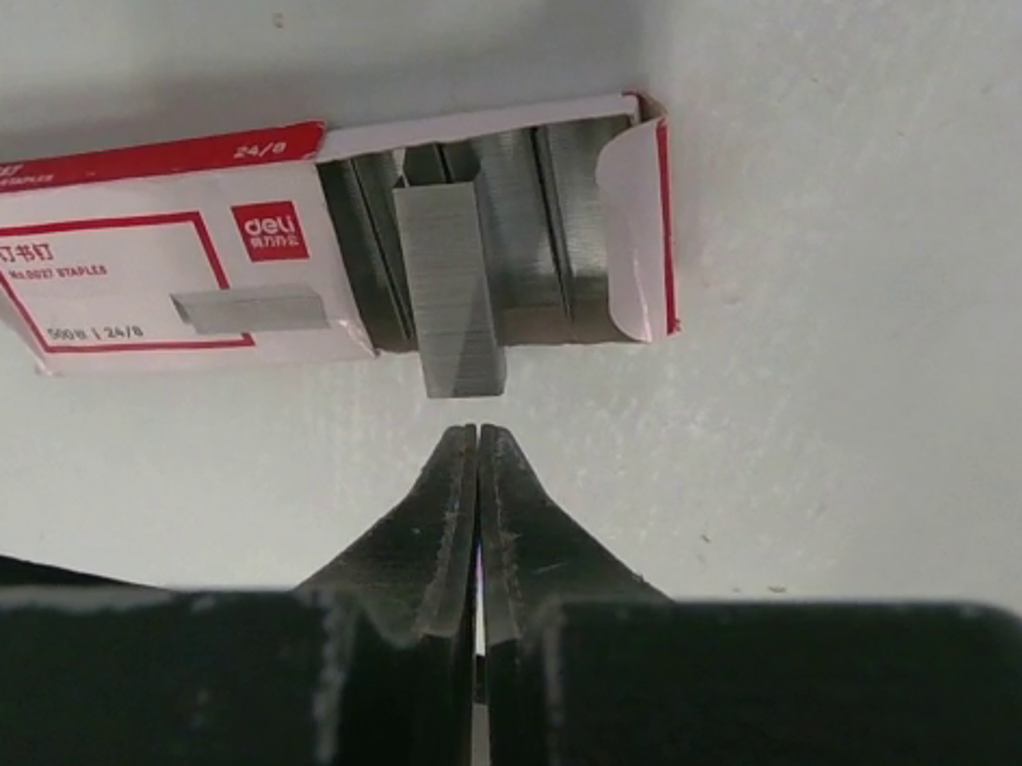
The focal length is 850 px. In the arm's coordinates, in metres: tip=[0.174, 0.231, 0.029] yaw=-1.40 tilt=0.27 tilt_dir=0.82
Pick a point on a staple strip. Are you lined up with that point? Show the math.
Staple strip: pixel (460, 314)
Going straight down, the gripper lands at: (494, 380)
Error right in the image ~ -0.003 m
Error up in the image ~ 0.023 m
Image right, in the arm's axes = (cos(yaw), sin(yaw)) = (cos(-1.40), sin(-1.40)) = (0.170, -0.985)
Image up, in the arm's axes = (-sin(yaw), cos(yaw)) = (0.985, 0.170)
Move = error right * image right + error up * image up = -0.003 * (0.170, -0.985) + 0.023 * (0.985, 0.170) = (0.022, 0.007) m
Goal = tip + move = (0.174, 0.231) + (0.022, 0.007) = (0.196, 0.238) m
Length of the move = sqrt(0.022**2 + 0.007**2) = 0.023 m
Lined up (within 0.02 m)? 0.023 >= 0.02, so no
